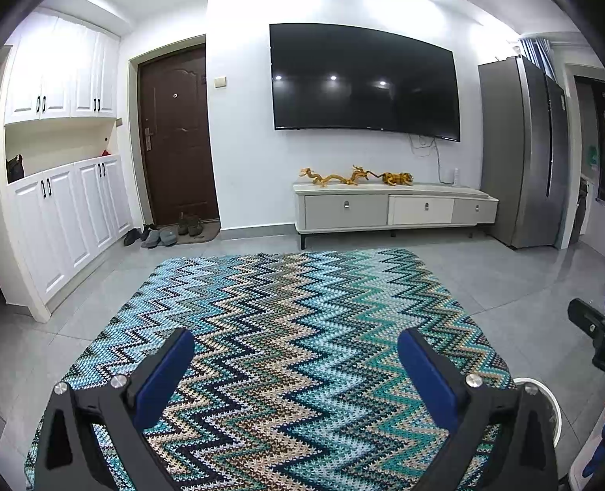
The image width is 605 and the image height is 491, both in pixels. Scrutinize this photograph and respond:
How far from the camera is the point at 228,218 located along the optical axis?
1873 mm

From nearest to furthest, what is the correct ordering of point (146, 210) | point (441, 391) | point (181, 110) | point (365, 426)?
1. point (441, 391)
2. point (365, 426)
3. point (181, 110)
4. point (146, 210)

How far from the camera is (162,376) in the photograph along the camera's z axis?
0.223ft

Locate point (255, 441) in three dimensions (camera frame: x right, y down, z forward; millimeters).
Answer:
(-43, 181, 167)

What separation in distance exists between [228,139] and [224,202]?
19.62 inches

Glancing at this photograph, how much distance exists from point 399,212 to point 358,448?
1674 millimetres

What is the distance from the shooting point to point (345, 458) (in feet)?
0.485

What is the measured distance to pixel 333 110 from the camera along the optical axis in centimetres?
152.8

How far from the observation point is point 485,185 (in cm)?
180.5

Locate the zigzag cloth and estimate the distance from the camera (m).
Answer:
(284, 309), 0.360 m

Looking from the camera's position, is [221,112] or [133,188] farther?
[133,188]

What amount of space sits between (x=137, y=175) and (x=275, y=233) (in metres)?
1.643

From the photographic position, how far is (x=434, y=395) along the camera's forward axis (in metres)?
0.066

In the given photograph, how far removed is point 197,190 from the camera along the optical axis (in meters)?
2.299

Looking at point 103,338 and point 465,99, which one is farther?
point 465,99

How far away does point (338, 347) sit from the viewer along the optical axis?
0.281m

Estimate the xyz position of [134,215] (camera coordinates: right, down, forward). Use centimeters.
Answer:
(-179.3, -35.1, 212.6)

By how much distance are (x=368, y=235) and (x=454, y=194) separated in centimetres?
80.4
